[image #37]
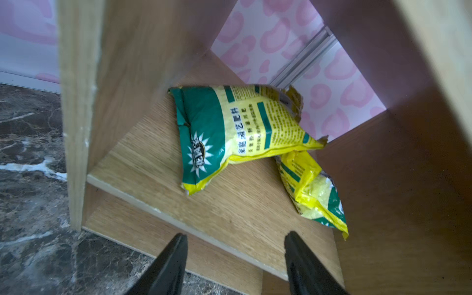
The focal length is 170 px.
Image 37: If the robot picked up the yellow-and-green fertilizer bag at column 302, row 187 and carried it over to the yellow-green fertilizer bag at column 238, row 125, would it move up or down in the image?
up
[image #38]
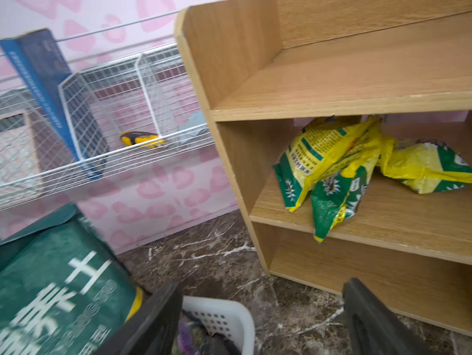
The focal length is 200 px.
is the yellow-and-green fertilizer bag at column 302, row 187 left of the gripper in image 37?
Nope
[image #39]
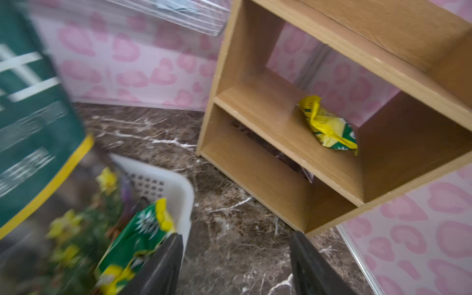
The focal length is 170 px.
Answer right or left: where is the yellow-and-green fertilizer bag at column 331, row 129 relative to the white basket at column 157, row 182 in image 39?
right
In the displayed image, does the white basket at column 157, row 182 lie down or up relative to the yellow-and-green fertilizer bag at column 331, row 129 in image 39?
down
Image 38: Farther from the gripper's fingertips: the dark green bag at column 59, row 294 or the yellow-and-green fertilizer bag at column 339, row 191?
dark green bag
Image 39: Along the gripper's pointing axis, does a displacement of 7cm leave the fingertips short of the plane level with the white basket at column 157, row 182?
Yep
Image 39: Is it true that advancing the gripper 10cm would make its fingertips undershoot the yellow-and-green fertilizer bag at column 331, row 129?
Yep
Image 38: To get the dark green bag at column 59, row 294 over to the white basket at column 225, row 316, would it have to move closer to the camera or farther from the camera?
farther
